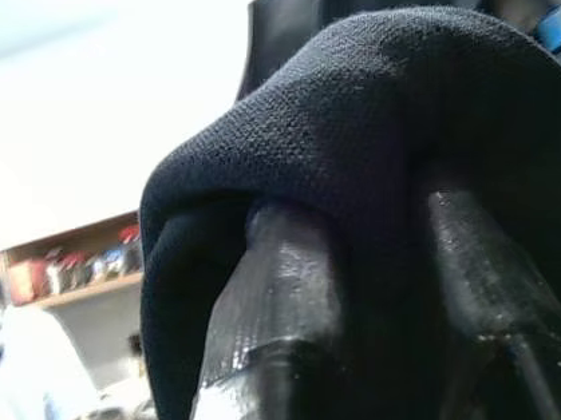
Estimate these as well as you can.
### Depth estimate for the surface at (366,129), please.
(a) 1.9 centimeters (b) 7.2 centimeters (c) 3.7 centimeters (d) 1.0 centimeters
b

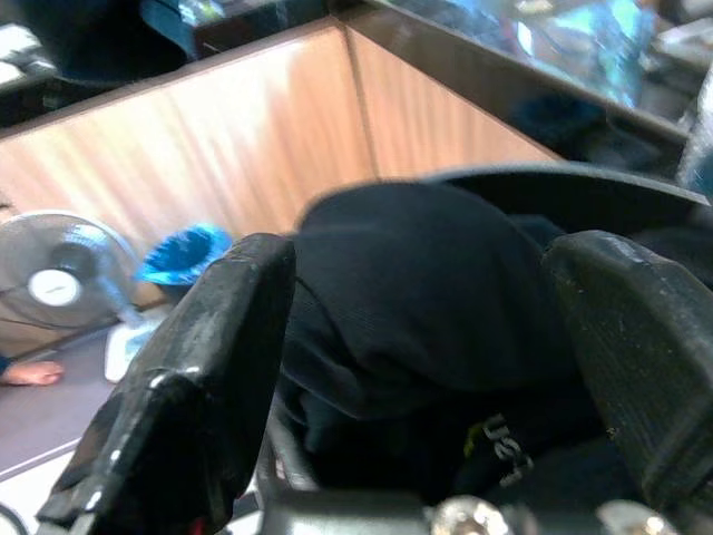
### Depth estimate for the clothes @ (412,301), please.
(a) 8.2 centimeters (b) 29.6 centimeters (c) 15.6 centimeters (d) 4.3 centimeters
c

